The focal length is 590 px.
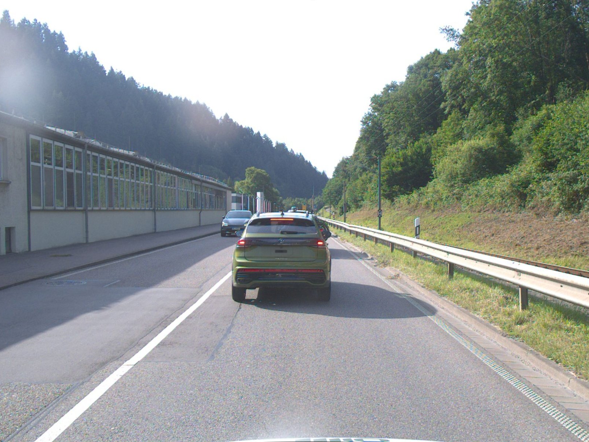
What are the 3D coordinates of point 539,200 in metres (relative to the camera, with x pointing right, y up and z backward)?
(14.75, 1.17, -35.33)

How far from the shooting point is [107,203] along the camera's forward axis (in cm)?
2803

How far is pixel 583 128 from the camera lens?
29740mm

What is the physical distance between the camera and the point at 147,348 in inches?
262

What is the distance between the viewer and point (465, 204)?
50.6 m

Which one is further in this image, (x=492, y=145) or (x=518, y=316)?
(x=492, y=145)

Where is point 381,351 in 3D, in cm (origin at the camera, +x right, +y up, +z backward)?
(98, -140, -665)

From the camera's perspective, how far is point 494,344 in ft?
23.1

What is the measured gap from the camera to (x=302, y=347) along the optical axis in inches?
270

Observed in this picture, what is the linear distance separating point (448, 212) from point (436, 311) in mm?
46565

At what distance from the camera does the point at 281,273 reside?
9292 millimetres

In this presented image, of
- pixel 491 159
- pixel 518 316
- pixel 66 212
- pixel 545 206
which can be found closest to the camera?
pixel 518 316

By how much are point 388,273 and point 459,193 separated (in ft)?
129

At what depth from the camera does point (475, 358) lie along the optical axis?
20.9ft

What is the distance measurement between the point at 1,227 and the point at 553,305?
640 inches

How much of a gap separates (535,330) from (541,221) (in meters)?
28.2

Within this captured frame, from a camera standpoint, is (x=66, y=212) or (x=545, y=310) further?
(x=66, y=212)

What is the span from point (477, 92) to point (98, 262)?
67.4 meters

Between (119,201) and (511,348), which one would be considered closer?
(511,348)

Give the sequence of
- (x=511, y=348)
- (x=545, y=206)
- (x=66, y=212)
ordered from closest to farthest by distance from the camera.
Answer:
(x=511, y=348) < (x=66, y=212) < (x=545, y=206)

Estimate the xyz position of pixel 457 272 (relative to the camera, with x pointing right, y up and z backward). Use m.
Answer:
(3.47, -1.04, -12.62)

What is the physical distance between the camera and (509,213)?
39.6 metres

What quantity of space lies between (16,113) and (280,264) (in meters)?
14.4
